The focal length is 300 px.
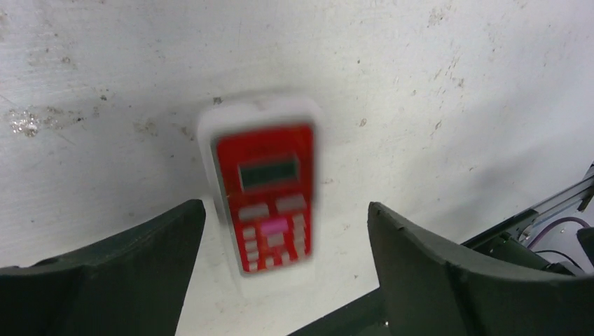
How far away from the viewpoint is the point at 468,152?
274 millimetres

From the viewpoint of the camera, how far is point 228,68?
136 millimetres

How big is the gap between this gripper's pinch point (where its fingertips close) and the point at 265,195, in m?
0.011

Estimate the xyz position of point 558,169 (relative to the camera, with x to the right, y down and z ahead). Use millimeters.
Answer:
(364, -3, 414)

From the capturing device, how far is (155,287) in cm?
9.9

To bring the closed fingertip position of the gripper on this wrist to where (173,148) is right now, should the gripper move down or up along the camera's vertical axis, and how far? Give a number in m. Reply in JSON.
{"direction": "up", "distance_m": 0.028}

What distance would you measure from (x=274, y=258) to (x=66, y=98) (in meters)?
0.124

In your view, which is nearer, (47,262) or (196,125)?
(47,262)

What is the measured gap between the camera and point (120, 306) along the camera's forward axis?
0.080 metres

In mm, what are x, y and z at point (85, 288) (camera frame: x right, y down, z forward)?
(-47, 26, 67)

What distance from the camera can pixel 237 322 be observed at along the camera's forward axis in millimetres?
227

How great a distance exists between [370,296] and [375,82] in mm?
231

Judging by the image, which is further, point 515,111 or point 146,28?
point 515,111

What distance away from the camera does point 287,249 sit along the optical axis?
17.3cm

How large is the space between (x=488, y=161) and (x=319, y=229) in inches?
7.88

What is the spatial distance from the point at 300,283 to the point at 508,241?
31.2 centimetres

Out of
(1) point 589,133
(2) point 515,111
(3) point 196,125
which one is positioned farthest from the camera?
(1) point 589,133

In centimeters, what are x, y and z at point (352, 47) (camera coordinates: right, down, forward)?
(3.1, -6.7, 16.2)

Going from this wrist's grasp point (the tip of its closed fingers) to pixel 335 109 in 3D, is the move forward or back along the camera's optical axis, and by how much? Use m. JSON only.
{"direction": "forward", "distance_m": 0.027}

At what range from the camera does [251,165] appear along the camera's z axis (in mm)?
138

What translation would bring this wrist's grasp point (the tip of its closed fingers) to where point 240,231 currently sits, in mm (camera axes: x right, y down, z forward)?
(-23, 13, 5)

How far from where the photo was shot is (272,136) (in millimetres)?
135

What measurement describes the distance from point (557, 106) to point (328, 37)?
309mm

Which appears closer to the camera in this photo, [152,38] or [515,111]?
[152,38]

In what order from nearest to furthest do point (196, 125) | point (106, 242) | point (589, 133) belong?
point (106, 242) → point (196, 125) → point (589, 133)

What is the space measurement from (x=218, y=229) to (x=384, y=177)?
0.127 m

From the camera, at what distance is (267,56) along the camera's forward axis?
0.465 feet
